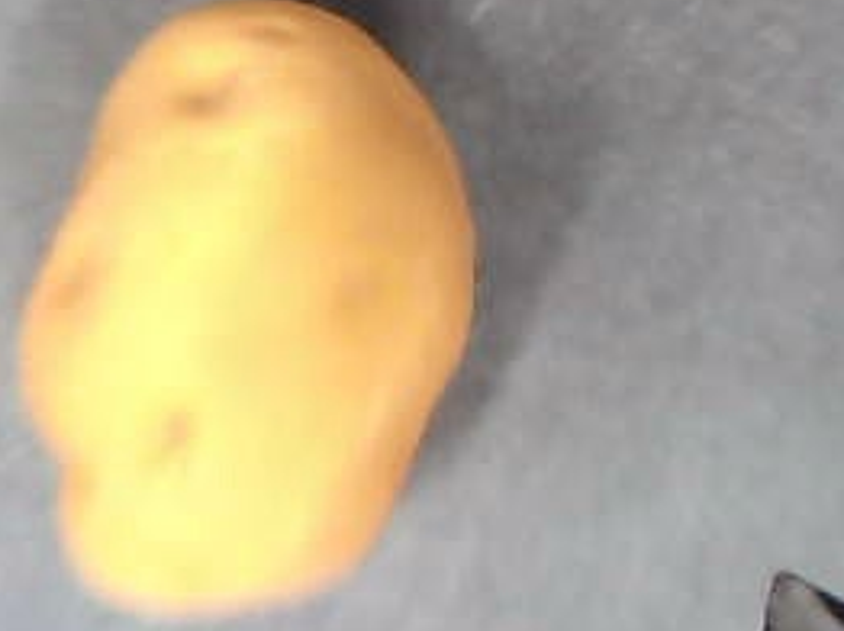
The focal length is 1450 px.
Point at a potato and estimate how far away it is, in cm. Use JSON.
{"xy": [249, 310], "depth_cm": 19.9}
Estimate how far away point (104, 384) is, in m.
0.205
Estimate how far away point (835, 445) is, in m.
0.241
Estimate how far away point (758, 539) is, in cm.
24.4
